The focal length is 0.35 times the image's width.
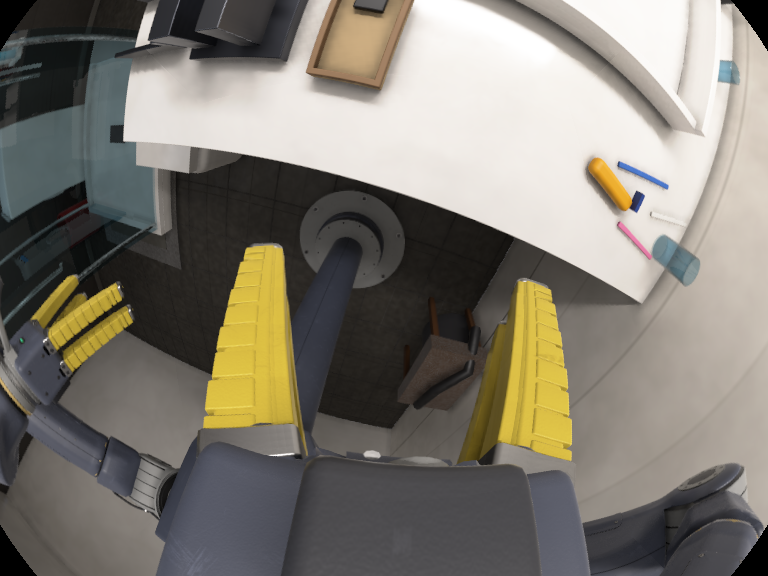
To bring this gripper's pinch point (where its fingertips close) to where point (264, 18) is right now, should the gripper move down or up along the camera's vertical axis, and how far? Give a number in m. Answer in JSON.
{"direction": "up", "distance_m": 0.393}

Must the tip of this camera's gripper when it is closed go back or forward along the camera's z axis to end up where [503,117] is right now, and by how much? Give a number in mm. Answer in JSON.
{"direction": "forward", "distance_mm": 187}

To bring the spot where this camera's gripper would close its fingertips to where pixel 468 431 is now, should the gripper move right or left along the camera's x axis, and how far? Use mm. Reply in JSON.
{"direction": "right", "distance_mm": 28}

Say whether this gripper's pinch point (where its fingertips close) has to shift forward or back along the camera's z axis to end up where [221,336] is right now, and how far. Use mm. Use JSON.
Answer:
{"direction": "back", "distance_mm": 73}

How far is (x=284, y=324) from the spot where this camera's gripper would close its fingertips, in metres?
0.074

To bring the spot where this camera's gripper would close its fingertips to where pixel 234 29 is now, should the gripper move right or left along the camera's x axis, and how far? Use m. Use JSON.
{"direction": "left", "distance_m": 0.196}

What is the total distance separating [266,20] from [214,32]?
10.1 cm

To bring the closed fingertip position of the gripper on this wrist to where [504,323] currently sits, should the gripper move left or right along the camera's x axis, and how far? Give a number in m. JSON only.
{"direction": "right", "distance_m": 0.063}

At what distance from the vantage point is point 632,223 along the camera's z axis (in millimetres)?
390

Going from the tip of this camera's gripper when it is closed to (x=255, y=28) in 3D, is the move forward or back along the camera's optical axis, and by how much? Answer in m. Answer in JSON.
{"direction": "forward", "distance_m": 0.079}

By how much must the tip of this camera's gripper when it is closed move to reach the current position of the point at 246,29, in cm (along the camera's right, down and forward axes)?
(-19.2, -35.0, 6.5)

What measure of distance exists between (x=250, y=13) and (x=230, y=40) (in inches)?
2.01

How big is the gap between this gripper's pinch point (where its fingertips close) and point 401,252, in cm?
121.9

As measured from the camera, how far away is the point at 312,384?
1.927 feet

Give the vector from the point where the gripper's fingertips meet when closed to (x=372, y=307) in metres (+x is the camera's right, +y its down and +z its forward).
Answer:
(-0.076, 0.113, 1.464)

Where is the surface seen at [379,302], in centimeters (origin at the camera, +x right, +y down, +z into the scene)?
(-2.6, 8.5, 158.7)

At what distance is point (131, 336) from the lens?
6.877 ft

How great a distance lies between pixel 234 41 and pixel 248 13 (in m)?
0.053

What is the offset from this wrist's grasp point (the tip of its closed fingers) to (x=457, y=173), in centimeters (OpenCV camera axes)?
(10.9, -18.4, 24.7)

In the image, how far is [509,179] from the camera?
38.8 cm
